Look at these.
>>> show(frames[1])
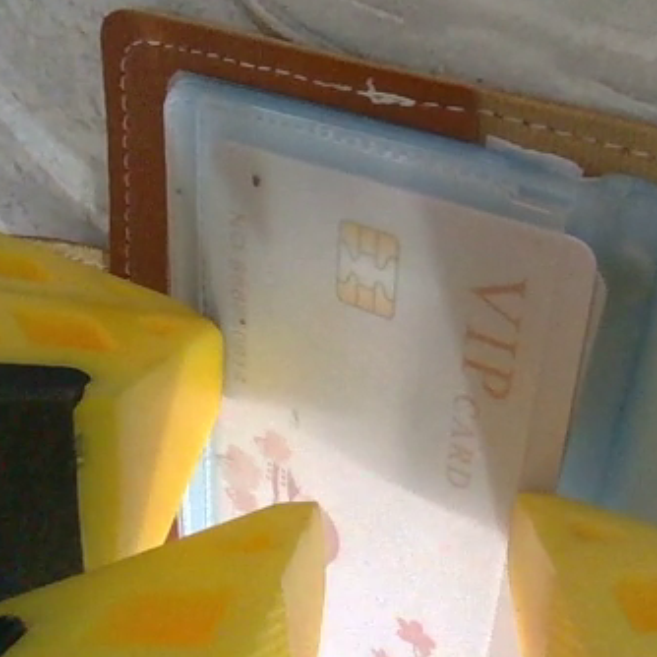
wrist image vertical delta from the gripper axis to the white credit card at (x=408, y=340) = up by 0.021 meters
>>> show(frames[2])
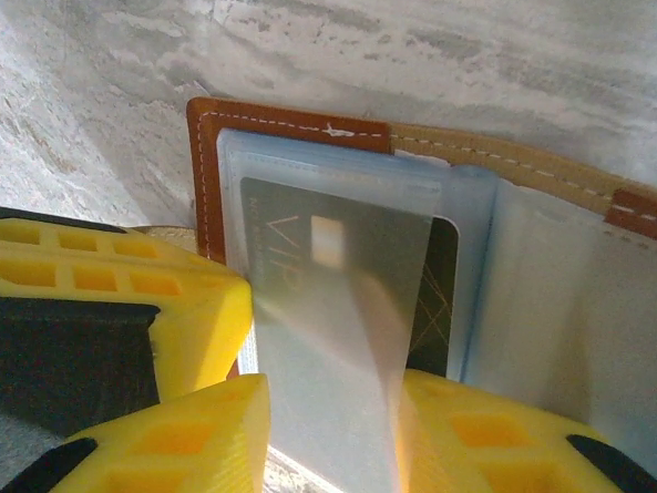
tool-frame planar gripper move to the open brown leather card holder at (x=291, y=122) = left by 0.009 meters, up by 0.052 meters
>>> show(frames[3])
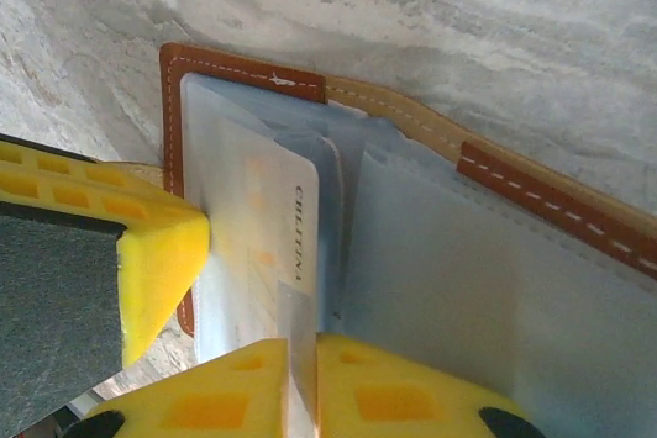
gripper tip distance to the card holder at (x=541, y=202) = 0.052 meters
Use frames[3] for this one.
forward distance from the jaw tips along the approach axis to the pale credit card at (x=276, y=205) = 0.018 meters
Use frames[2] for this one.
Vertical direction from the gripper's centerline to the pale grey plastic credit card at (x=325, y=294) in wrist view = up
